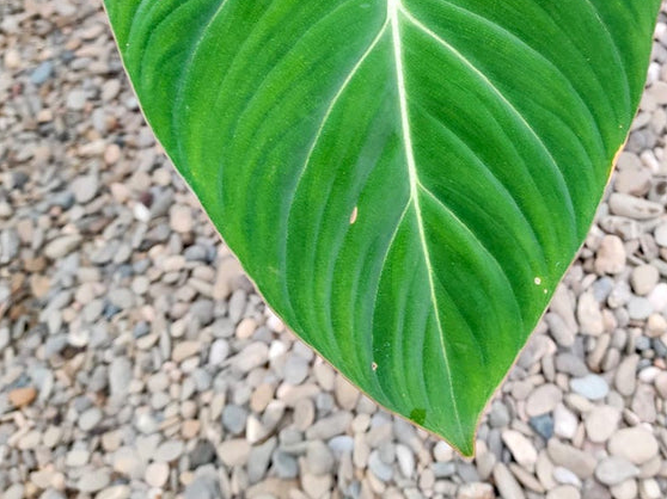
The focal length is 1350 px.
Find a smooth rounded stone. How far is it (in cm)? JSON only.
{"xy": [634, 207], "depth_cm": 82.5}
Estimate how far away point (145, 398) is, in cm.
80.3
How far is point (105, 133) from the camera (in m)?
0.943
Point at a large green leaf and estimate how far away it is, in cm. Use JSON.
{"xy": [390, 25], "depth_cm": 45.9}
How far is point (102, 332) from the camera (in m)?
0.835
